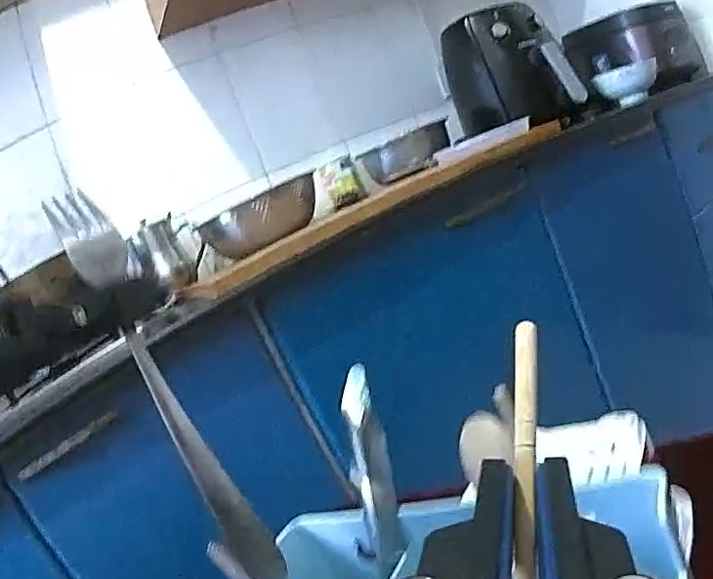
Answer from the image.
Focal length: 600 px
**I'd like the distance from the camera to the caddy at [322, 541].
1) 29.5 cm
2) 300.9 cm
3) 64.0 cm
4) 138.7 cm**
1) 29.5 cm

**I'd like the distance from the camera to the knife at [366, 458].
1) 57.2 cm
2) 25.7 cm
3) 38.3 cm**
2) 25.7 cm

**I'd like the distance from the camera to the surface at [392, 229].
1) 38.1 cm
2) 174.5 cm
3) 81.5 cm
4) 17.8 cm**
3) 81.5 cm

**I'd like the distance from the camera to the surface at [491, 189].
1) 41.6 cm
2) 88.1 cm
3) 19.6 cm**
2) 88.1 cm

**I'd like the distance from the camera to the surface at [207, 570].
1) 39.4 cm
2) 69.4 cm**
2) 69.4 cm

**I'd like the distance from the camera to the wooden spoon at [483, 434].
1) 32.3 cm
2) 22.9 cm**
2) 22.9 cm

